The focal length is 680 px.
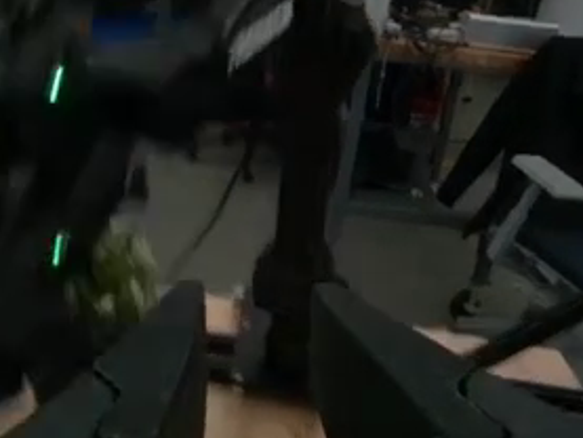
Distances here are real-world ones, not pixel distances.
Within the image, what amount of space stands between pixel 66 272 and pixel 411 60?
233.8 cm

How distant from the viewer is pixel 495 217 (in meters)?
2.388

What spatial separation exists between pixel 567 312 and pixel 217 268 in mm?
2375

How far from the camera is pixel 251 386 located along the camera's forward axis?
30.75 inches

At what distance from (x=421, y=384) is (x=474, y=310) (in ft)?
9.079

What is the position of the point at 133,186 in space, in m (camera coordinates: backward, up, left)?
(-0.407, 0.020, 0.097)

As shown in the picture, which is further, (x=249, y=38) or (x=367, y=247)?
(x=367, y=247)

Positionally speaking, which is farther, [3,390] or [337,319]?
[3,390]

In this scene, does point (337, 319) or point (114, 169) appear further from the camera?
point (114, 169)

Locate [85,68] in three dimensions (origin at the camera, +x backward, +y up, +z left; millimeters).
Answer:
(-330, 76, 104)

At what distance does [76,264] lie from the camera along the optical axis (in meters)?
0.353

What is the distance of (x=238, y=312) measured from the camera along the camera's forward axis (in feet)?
3.014

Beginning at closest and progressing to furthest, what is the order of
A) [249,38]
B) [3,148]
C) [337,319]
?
[337,319]
[3,148]
[249,38]

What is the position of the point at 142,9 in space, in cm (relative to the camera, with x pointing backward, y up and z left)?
(-498.8, 157.4, 112.8)

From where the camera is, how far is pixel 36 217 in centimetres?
33.5

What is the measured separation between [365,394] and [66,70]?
273 mm

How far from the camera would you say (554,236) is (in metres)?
2.268

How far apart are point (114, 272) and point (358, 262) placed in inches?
100.19

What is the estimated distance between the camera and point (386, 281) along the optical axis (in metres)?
2.994

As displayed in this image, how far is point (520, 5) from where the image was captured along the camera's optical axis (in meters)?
5.220

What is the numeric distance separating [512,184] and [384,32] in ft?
2.408

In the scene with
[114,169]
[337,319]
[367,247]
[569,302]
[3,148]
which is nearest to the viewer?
[337,319]

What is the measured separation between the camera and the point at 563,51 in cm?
233.3
